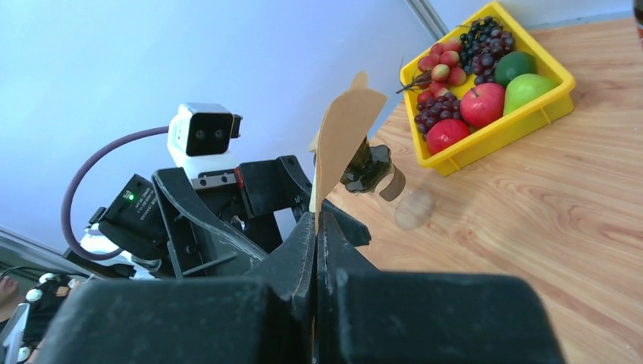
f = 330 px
Tell me the distance from the viewpoint to the surface at (354, 186). about 52.8 centimetres
Less than 30 centimetres from the camera: is that where the surface at (405, 123) is? no
How far is the surface at (577, 260) from where the picture was taken? about 37.4 centimetres
Check: the surface at (176, 205) nearer than 10 centimetres to camera? no
Of the two, the surface at (517, 175) and the surface at (89, 114), which is closest to the camera? the surface at (517, 175)
What distance is the surface at (32, 130) from the camera at? about 64.2 centimetres
The surface at (32, 130) to the surface at (89, 114), how far? about 10.4 centimetres
